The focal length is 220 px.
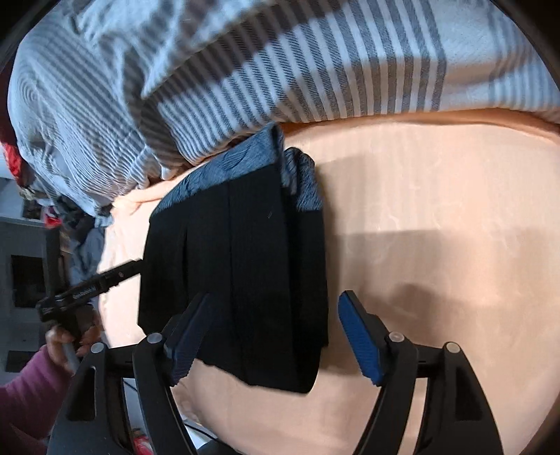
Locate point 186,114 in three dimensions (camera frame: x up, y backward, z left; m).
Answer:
(0.142, -0.203, 0.104)

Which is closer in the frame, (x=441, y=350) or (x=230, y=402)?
(x=441, y=350)

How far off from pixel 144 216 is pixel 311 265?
15.88 inches

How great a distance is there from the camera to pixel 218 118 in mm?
201

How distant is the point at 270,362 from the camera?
137 mm

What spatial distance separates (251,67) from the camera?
5.55 inches

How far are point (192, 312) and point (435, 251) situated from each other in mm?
175

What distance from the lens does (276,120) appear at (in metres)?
0.200

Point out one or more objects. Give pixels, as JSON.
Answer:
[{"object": "folded black pants", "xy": [244, 273]}]

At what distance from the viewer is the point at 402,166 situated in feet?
0.541

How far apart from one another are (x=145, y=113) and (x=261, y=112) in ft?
0.492

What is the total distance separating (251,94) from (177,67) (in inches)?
2.98

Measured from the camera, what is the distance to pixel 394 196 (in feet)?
0.544

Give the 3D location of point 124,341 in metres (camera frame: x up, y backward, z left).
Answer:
(-0.269, -0.409, 0.395)

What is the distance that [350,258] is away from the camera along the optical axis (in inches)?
7.09

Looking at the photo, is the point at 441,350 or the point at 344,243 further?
the point at 344,243

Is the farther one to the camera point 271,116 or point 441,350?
point 271,116

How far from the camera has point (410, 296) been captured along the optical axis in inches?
5.84
